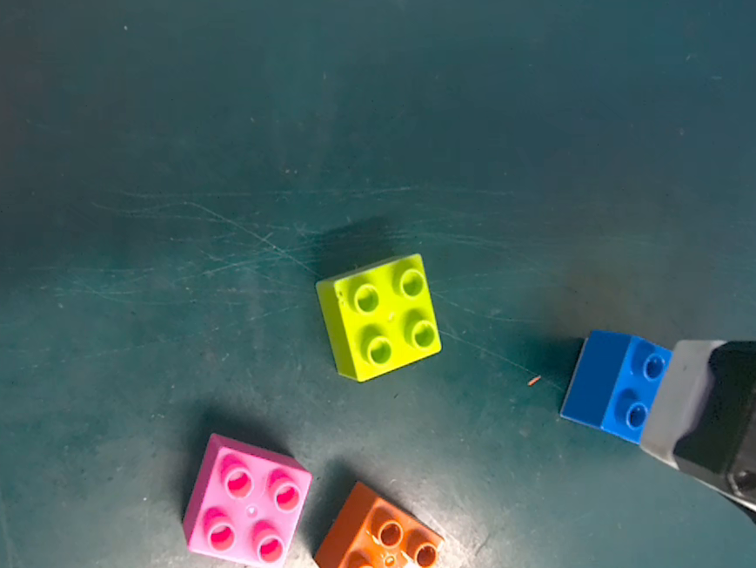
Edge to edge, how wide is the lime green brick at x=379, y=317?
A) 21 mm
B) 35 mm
B
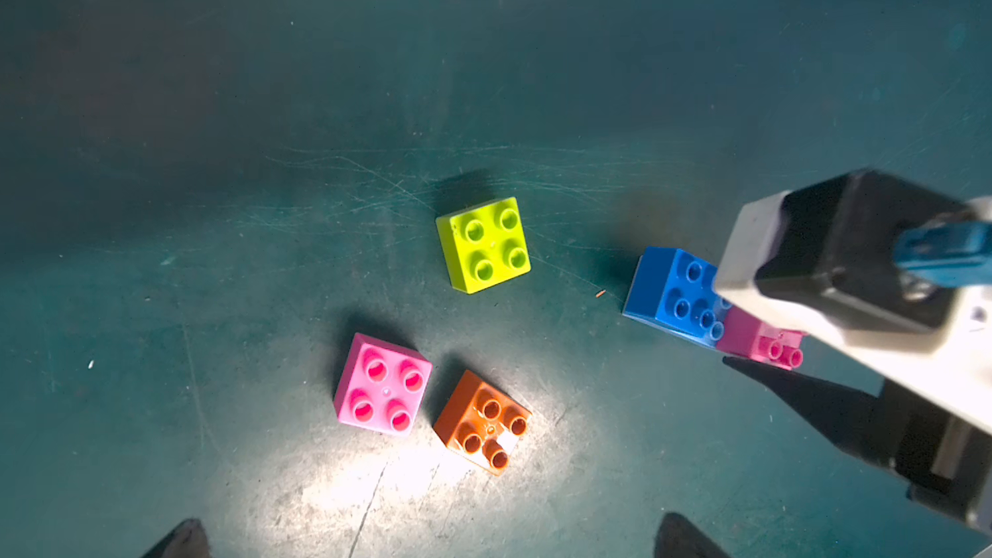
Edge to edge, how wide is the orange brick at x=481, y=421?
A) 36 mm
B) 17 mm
A
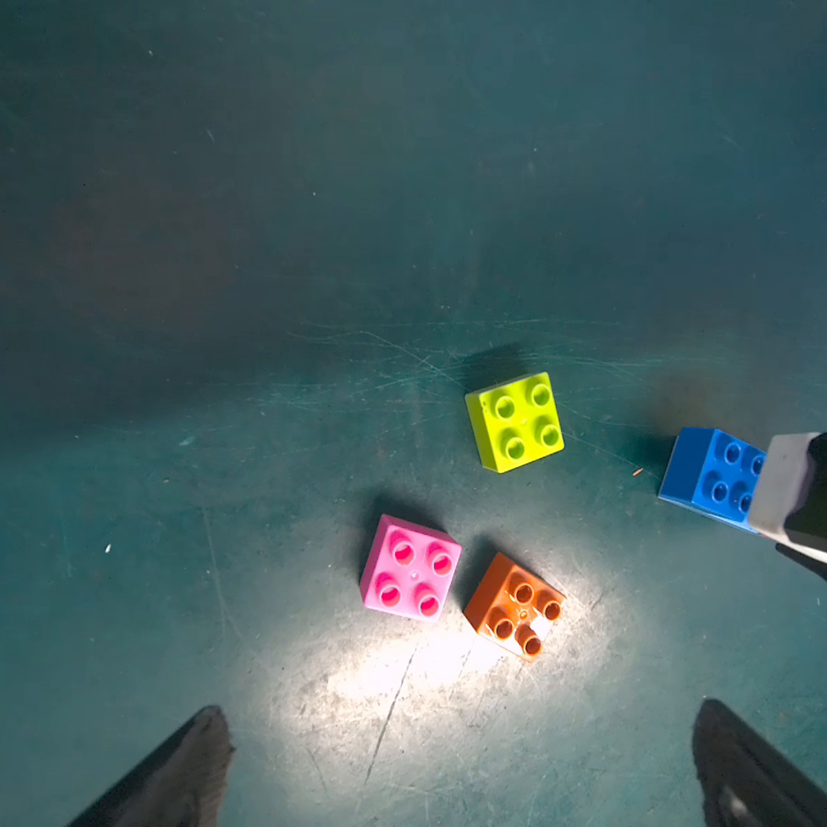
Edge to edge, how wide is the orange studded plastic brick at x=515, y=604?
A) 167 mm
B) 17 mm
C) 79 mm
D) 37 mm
D
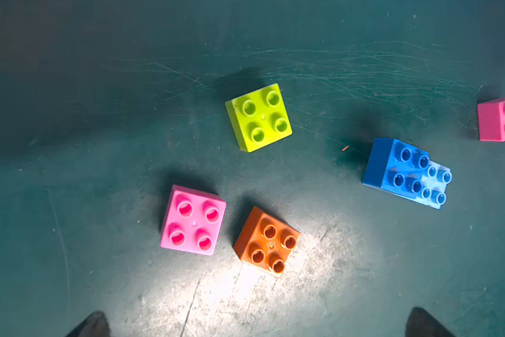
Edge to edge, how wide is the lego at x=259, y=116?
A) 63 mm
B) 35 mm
B
